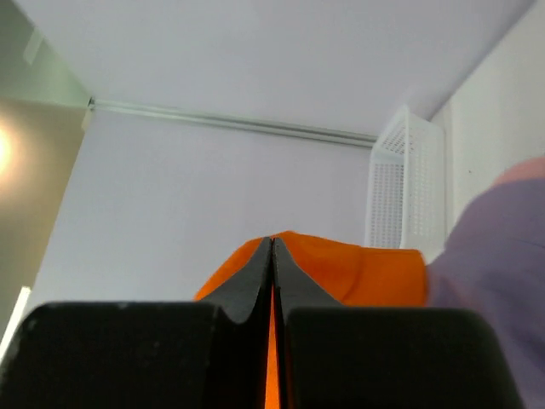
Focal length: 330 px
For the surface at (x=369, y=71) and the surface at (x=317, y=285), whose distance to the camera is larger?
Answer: surface at (x=369, y=71)
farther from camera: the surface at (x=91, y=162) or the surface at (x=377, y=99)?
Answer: surface at (x=91, y=162)
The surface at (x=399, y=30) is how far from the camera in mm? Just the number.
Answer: 610
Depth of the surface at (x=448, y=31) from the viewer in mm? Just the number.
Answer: 597
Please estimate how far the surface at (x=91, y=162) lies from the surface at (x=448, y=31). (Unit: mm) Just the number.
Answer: 925
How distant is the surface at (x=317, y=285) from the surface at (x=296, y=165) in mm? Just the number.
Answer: 881
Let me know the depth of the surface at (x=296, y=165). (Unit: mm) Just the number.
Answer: 961
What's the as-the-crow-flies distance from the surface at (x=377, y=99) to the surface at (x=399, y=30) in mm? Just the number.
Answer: 200
